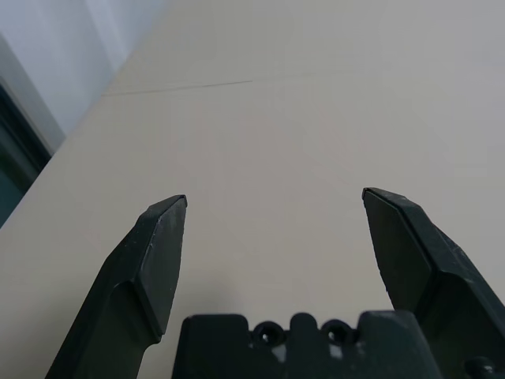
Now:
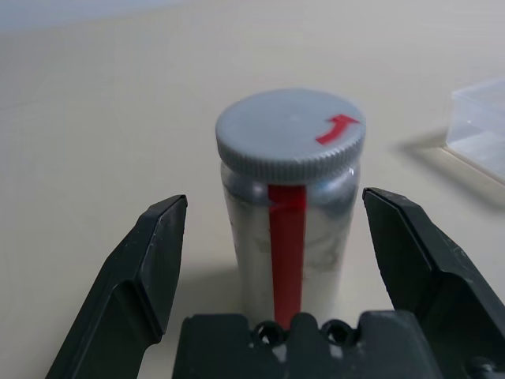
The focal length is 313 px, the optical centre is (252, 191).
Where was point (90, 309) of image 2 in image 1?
on the gripper
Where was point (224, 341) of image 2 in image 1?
on the gripper
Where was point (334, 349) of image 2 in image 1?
on the gripper
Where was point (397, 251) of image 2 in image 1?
on the gripper
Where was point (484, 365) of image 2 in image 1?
on the gripper
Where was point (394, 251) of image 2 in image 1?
on the gripper
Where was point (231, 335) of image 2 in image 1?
on the gripper
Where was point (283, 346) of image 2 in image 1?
on the gripper
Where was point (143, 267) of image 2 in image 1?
on the gripper
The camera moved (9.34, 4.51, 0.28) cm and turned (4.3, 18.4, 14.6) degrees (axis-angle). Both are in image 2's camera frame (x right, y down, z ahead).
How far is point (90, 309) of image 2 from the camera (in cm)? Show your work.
Match in image 1: it moves with the camera, so can't triangulate
Depth by eye ≈ 6.9 cm
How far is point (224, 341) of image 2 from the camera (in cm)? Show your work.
Match in image 1: it moves with the camera, so can't triangulate
Depth by eye ≈ 6.0 cm
